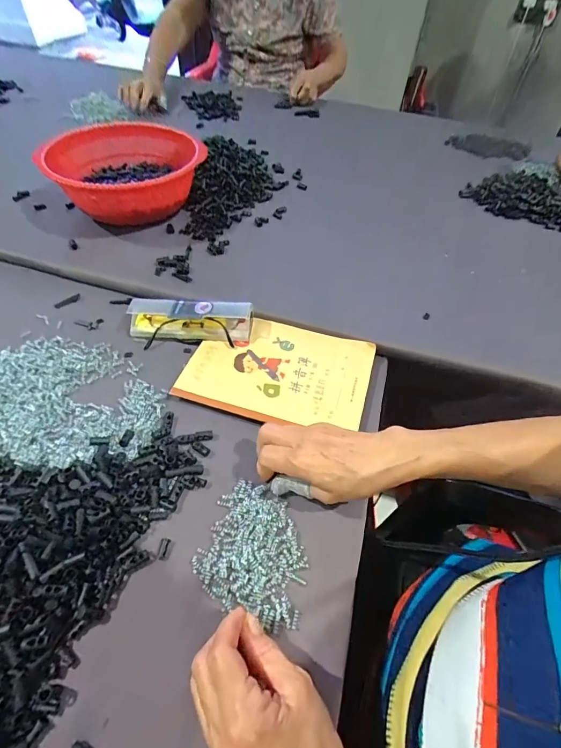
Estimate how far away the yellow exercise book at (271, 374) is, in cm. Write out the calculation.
Edges: (191, 356), (366, 395)
Actual size: about 21.2 cm
Apparent size = sqrt((366 - 191)^2 + (395 - 356)^2) = 179 px
Focal length: about 370 px
Distance from the camera = focal length * actual size / apparent size = 370 * 21.2 / 179 = 43.8 cm
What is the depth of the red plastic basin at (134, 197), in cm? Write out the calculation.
Edges: (32, 156), (207, 155)
Actual size: about 28.3 cm
Apparent size = sqrt((207 - 32)^2 + (156 - 155)^2) = 175 px
Distance from the camera = focal length * actual size / apparent size = 370 * 28.3 / 175 = 59.8 cm
